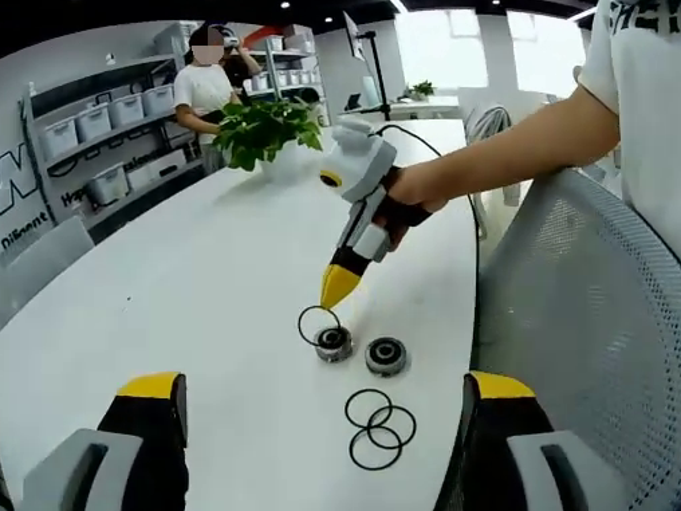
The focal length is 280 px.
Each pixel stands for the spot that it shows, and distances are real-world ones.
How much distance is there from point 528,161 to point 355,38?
2.06 metres

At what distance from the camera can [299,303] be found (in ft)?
1.27

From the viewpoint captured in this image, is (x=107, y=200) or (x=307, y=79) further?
(x=307, y=79)

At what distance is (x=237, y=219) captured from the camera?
69.3 centimetres

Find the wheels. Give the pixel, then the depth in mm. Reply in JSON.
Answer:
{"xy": [385, 356], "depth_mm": 268}

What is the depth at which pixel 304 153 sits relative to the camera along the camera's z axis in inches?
48.81

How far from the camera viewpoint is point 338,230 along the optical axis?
1.810ft

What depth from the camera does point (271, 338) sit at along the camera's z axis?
33.5 centimetres

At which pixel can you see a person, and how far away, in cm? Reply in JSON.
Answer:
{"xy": [205, 71], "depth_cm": 140.3}

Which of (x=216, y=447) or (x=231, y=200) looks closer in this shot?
(x=216, y=447)

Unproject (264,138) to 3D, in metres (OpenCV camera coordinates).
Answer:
(-0.238, -0.366, 0.816)

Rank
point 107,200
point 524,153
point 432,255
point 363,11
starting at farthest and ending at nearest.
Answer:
1. point 363,11
2. point 107,200
3. point 432,255
4. point 524,153

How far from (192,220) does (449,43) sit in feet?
18.63

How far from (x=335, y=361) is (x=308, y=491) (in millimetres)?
146

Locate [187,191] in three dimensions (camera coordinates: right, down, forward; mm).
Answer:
(-683, -284, 1109)

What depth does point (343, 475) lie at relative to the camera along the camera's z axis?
0.609 feet

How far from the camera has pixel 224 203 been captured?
826mm

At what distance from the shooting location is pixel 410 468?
181 millimetres

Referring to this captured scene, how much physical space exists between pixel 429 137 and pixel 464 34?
4874 millimetres
